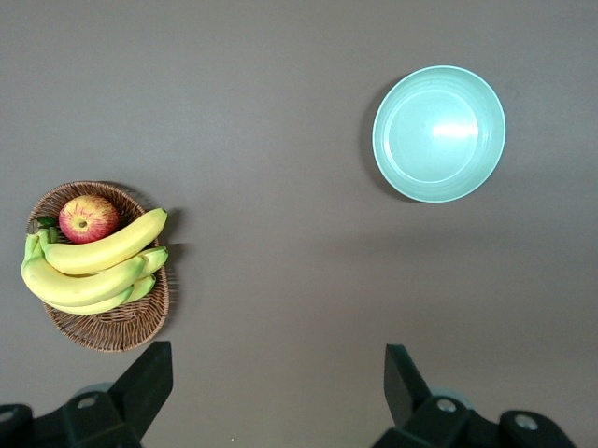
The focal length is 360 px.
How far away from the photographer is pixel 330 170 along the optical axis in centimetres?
56.6

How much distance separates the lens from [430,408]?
0.341 feet

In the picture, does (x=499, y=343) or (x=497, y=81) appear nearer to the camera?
(x=497, y=81)

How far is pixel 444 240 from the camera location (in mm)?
588

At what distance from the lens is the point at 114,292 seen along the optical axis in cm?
50.1

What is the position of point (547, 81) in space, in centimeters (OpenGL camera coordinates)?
(37.1, 22.2, -54.3)

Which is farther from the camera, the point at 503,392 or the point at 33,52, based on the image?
the point at 503,392

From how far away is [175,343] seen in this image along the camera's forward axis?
619 millimetres

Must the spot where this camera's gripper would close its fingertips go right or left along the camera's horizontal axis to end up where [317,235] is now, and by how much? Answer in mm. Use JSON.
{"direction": "right", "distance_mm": 35}

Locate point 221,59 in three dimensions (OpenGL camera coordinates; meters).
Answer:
(-0.119, 0.250, -0.534)

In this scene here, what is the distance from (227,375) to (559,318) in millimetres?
580

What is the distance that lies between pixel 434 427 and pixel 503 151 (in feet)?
1.873

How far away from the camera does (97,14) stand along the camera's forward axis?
0.520 m

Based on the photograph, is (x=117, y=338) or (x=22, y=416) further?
(x=117, y=338)

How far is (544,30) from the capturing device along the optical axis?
1.740ft

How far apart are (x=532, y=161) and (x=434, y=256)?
0.693ft

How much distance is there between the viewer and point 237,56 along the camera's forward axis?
533 millimetres

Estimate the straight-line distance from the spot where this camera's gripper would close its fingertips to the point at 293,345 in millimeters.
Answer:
477

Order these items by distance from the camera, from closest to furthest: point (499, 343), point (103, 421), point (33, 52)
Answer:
point (103, 421) < point (33, 52) < point (499, 343)

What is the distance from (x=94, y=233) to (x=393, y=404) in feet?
1.644

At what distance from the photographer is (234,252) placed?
58.9cm

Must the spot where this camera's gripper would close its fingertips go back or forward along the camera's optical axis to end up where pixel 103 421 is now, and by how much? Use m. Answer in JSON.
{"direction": "back", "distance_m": 0.070}

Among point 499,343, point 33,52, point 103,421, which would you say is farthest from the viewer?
point 499,343

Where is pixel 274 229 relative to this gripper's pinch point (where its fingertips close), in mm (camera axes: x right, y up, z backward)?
(-34, 61, -418)

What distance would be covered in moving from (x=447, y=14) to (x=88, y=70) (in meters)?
0.536

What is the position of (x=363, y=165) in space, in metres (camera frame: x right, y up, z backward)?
(0.097, 0.097, -0.565)

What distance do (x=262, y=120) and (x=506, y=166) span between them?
1.277 feet
